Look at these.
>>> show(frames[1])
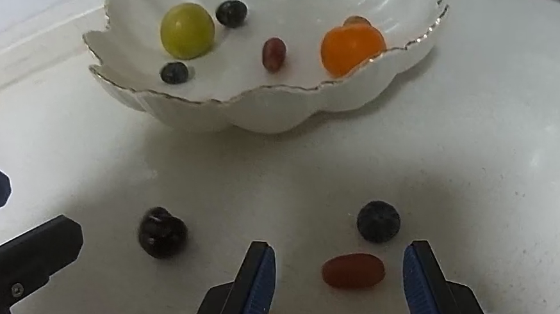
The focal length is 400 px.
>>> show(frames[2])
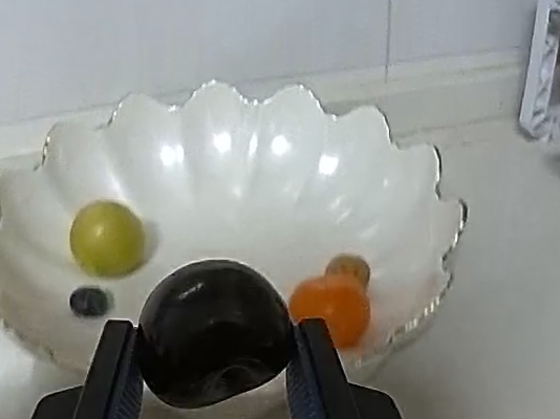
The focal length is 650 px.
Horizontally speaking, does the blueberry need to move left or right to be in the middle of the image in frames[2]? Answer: right
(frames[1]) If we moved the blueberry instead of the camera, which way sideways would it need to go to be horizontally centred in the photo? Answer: left
